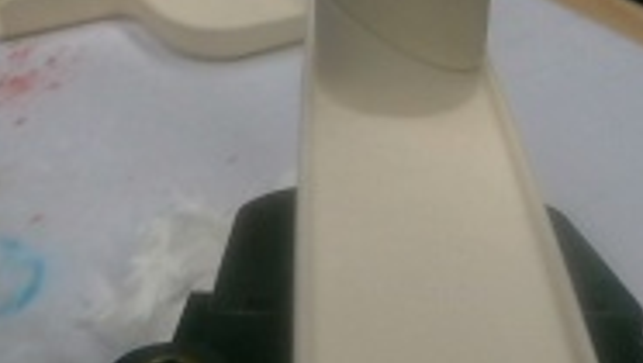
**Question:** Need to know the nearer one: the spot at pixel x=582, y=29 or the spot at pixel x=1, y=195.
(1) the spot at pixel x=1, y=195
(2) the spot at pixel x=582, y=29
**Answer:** 1

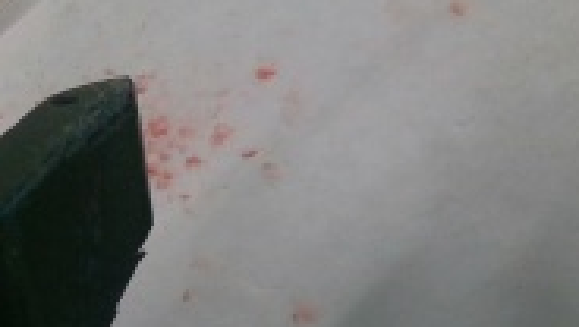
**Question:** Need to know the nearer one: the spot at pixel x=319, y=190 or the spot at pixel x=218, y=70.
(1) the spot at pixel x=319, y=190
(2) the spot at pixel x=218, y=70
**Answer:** 1

